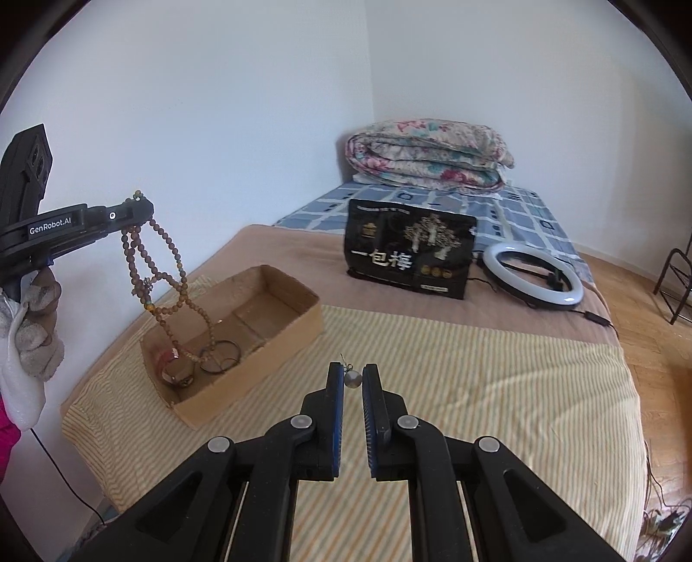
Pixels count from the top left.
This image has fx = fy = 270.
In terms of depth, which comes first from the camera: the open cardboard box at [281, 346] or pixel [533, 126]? open cardboard box at [281, 346]
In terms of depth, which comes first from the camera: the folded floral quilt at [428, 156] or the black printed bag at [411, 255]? black printed bag
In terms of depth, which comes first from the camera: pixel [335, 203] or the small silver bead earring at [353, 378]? small silver bead earring at [353, 378]
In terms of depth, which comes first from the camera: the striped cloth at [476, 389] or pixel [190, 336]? striped cloth at [476, 389]
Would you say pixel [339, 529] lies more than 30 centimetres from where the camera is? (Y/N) N
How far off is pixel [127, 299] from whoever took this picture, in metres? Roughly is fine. 0.44
